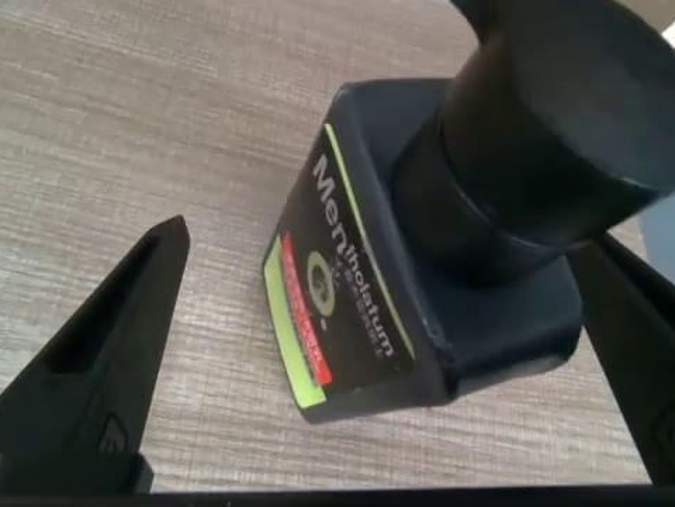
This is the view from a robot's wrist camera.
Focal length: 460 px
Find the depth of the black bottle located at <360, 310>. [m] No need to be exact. roughly 0.09 meters
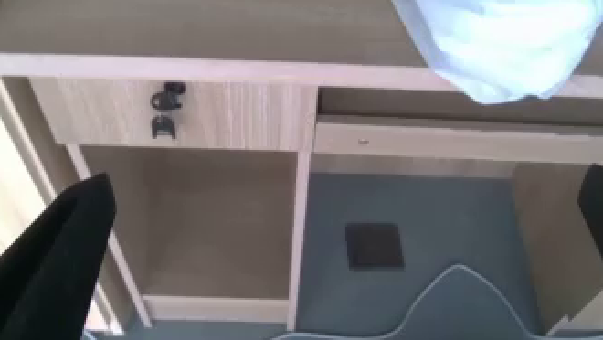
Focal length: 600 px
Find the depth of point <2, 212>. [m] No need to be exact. roughly 0.76 meters
